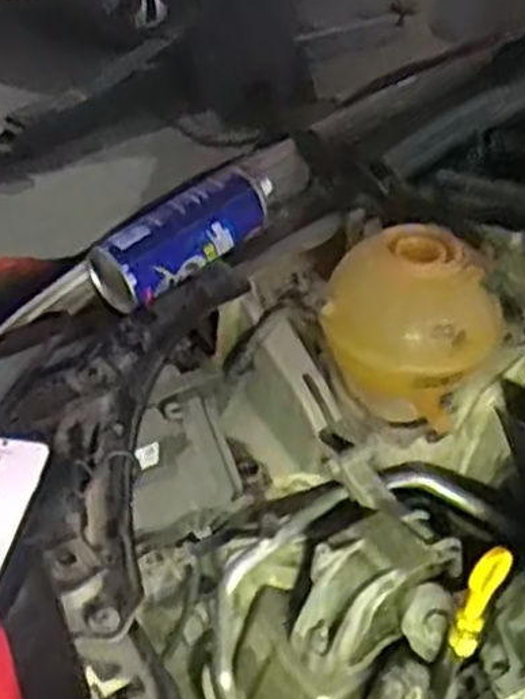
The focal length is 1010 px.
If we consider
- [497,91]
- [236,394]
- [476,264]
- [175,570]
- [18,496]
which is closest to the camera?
[18,496]

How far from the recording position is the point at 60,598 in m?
0.661

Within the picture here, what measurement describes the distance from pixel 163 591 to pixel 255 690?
210mm

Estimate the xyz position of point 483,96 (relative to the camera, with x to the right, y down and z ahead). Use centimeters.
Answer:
(24.0, -27.5, 112.6)

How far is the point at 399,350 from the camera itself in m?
0.896

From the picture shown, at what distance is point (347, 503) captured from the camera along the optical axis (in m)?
0.947

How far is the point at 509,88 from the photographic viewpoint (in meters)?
1.131

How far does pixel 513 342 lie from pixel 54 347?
427 millimetres

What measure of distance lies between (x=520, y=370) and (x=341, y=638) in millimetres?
312

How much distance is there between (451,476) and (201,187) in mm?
370

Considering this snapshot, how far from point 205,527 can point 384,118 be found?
46.9 cm

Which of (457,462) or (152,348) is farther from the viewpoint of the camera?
(457,462)

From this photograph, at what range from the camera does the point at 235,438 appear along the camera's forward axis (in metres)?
1.004

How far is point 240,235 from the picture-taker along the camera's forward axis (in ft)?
3.069

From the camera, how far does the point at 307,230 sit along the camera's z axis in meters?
0.982

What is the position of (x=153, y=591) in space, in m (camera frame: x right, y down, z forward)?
(-0.085, 0.188, 0.781)

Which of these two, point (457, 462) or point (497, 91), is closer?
point (457, 462)

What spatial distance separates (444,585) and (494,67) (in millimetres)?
565

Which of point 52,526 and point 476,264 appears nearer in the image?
point 52,526

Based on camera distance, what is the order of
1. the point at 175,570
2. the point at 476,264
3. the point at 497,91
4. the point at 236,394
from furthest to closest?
the point at 497,91, the point at 236,394, the point at 476,264, the point at 175,570

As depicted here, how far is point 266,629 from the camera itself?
0.978 m

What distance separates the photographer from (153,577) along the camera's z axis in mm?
785

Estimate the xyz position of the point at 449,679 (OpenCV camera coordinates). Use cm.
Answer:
(15.2, 26.9, 83.3)
